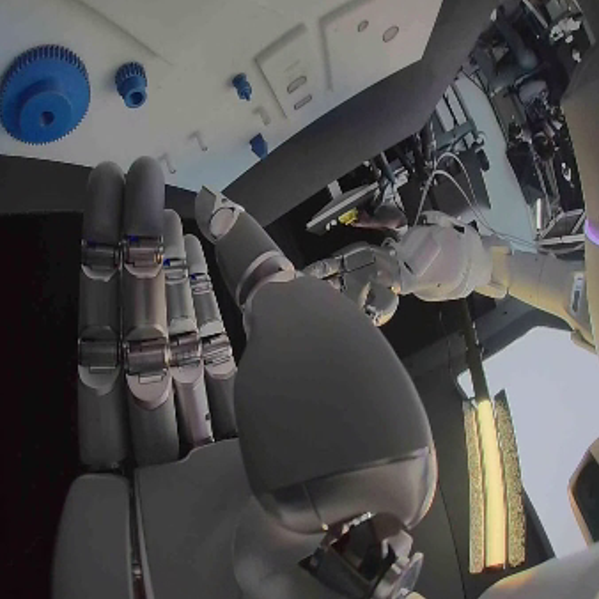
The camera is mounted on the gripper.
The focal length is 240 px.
Prompt: What is the depth value of point (x=334, y=167)? (Unit: metres)
Response: 0.585

Prompt: Which has the lower depth value, point (x=309, y=174) or point (x=210, y=142)?
Response: point (x=210, y=142)

Prompt: Could you work out the distance between point (x=403, y=61) and point (x=210, y=142)? (Unit: metres)
Response: 0.279

Prompt: What's the depth of point (x=233, y=110) in this frame? (Unit: metres)
Response: 0.216

Prompt: Given point (x=330, y=211) and point (x=403, y=61), return the one farther from the camera.
Response: point (x=330, y=211)

Prompt: Point (x=309, y=174) to point (x=404, y=80), how far? (Unit: metres)
Response: 0.280

Prompt: How far would I have to move to get from point (x=334, y=167) to point (x=233, y=110) in a straight line? (Unit: metres)
Response: 0.416

